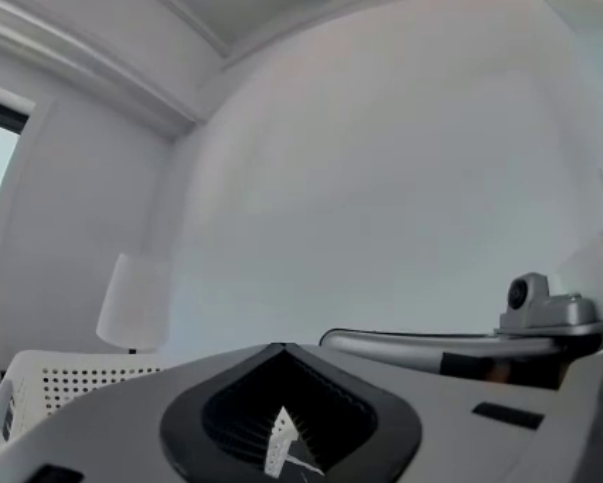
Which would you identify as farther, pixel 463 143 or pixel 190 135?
pixel 190 135

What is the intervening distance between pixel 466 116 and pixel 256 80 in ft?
3.620

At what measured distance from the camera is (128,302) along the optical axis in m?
0.318

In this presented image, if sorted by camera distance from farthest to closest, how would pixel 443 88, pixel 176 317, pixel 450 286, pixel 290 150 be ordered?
pixel 176 317
pixel 290 150
pixel 443 88
pixel 450 286

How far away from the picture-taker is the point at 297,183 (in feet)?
2.469

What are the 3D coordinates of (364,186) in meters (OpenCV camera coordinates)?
(0.192, -0.167, 0.630)

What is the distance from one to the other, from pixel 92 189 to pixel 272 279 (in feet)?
4.608

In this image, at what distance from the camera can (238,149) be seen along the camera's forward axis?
97.9 centimetres

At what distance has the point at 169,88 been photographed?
970mm

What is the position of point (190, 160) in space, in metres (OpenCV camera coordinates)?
(-0.710, -0.524, 1.217)

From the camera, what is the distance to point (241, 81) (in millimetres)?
1151

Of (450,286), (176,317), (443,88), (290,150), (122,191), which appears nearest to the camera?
(450,286)

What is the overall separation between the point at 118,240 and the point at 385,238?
65.24 inches

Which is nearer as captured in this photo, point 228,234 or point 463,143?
point 463,143

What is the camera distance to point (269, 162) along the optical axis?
84.7cm

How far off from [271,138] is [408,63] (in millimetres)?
632

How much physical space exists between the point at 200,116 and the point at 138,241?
3.327 ft

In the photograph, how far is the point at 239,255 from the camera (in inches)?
32.35

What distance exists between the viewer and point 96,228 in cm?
107.8

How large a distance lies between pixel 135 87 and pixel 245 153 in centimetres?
90.4

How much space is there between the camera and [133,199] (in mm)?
1284

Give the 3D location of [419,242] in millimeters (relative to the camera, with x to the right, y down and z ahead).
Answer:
(308, 4, 526)

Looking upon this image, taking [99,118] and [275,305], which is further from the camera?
[99,118]
